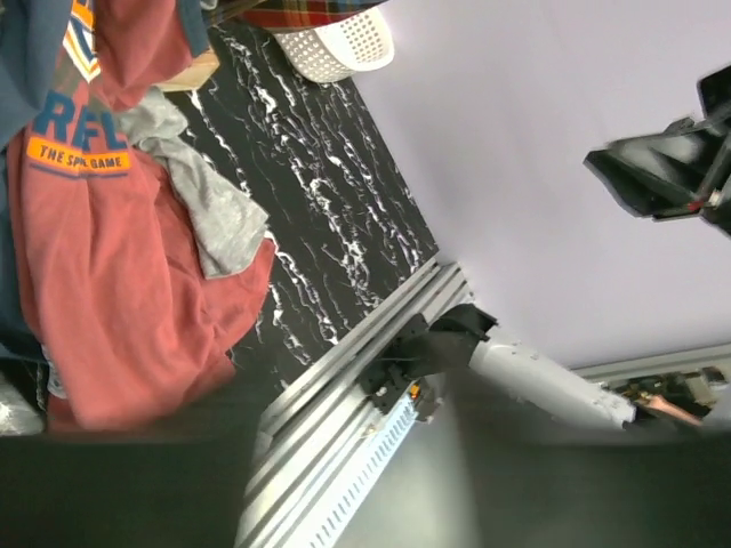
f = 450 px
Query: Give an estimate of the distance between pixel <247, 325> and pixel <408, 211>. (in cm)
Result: 44.8 centimeters
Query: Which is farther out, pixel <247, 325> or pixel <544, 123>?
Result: pixel <544, 123>
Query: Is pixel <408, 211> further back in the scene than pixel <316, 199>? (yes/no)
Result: yes
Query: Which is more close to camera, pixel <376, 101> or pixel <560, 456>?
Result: pixel <560, 456>
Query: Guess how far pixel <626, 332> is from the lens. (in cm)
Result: 81.7 centimeters
